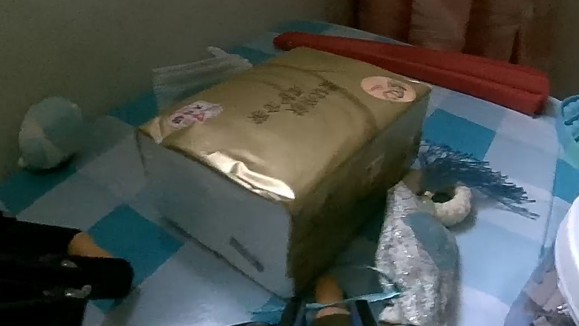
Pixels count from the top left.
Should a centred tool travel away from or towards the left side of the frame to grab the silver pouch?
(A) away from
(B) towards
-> A
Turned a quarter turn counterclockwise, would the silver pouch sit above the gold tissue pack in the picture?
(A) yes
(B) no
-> A
